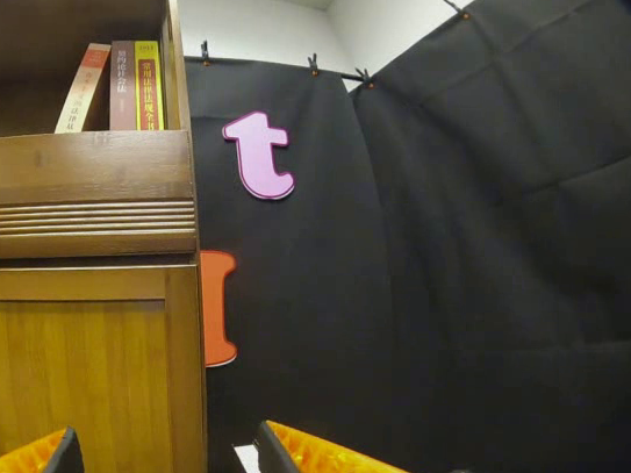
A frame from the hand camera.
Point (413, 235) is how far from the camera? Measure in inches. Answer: 42.4 inches
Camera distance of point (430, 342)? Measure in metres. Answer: 0.969 metres
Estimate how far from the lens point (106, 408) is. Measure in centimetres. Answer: 28.6 centimetres
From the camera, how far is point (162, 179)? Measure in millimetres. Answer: 357 millimetres
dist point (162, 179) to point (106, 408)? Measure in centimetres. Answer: 27.5 centimetres
